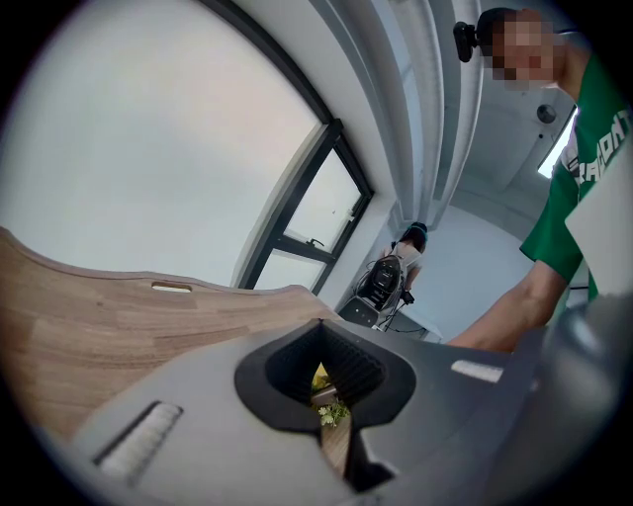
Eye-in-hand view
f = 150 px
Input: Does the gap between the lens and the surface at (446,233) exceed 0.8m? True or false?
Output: true
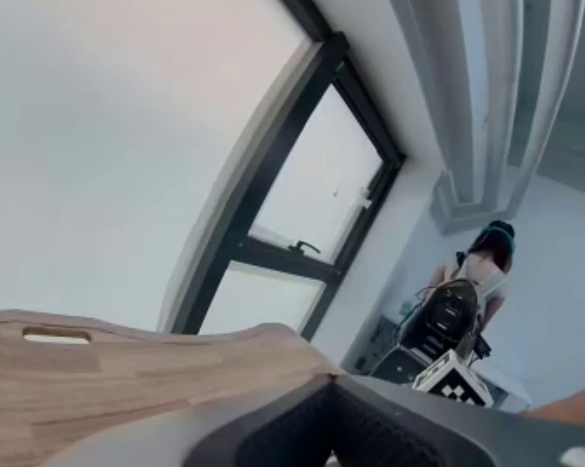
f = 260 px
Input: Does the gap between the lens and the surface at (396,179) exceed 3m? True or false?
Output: false
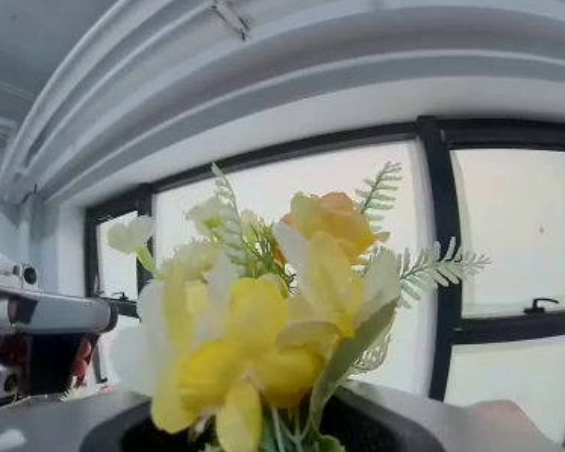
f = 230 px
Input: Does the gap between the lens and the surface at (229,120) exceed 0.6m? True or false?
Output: true
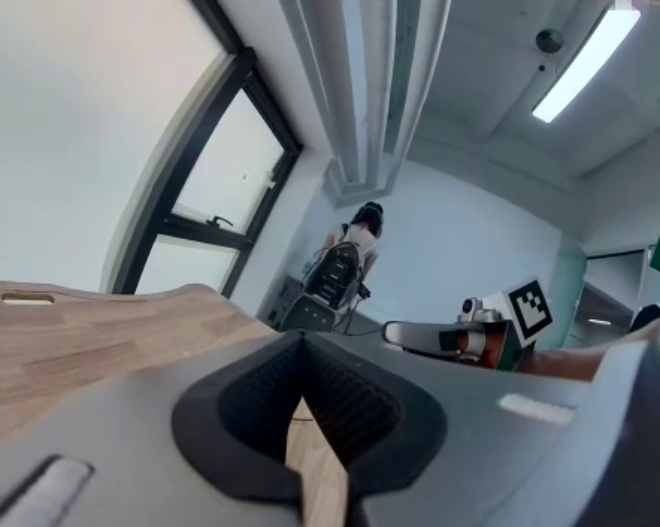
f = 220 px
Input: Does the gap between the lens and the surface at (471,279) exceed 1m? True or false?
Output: true
